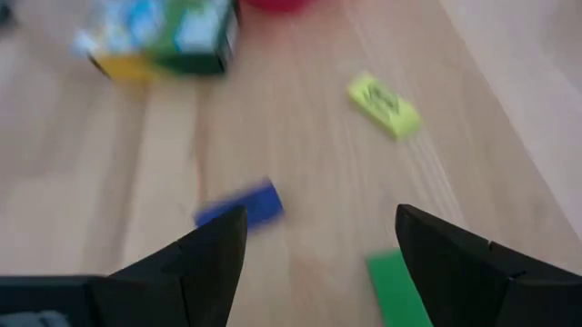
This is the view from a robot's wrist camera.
The approach depth from the fingertips to the yellow eraser @ (391, 110) is about 8.6 cm.
In the plane at right angles to the fingers, the tool must move to align with the green eraser @ (405, 313) by 4.1 cm to the right and 5.4 cm down.
To grasp the small blue eraser @ (259, 199), the jaws have to slide left.
Before approaching the yellow eraser @ (391, 110), the arm must first move 5.1 cm to the right and 2.3 cm up.
